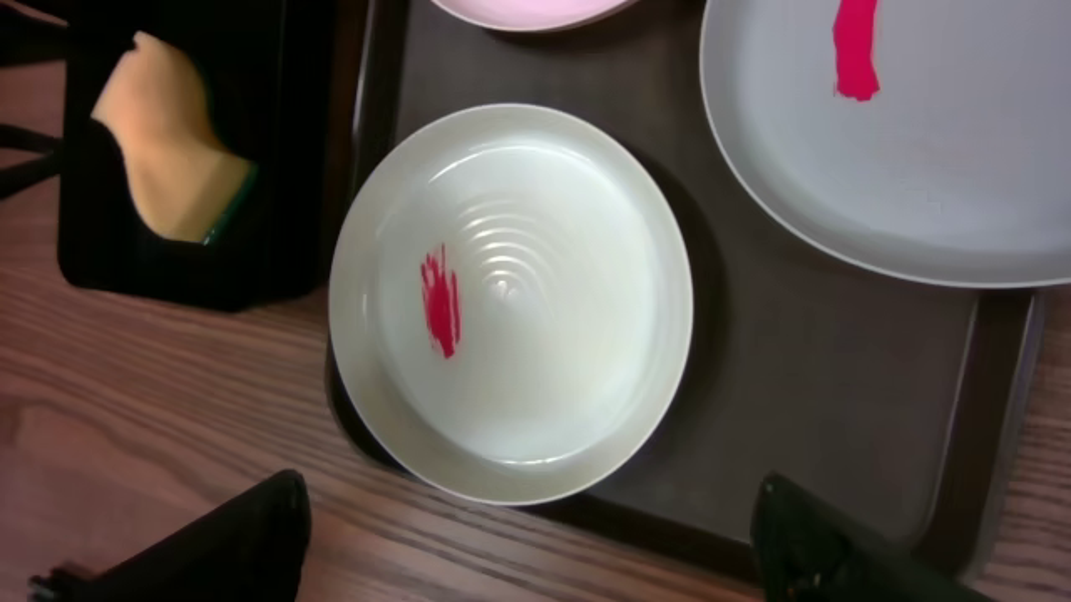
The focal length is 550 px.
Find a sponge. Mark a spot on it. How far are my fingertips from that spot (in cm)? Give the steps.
Where the fingertips would meet: pixel (529, 498), depth ~ 9.5 cm
Sponge: pixel (188, 176), depth ~ 31.4 cm
Ahead = object depth - fingertip depth = 31.4 - 9.5 = 21.9 cm
Right of the fingertips ~ -19.9 cm
Down from the fingertips ~ -10.6 cm
Straight-line distance = sqrt(ahead**2 + right**2 + down**2) = sqrt(21.9**2 + (-19.9)**2 + (-10.6)**2) = 31.4 cm
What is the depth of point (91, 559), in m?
0.409
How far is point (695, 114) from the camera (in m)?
0.239
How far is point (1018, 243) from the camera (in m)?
0.192
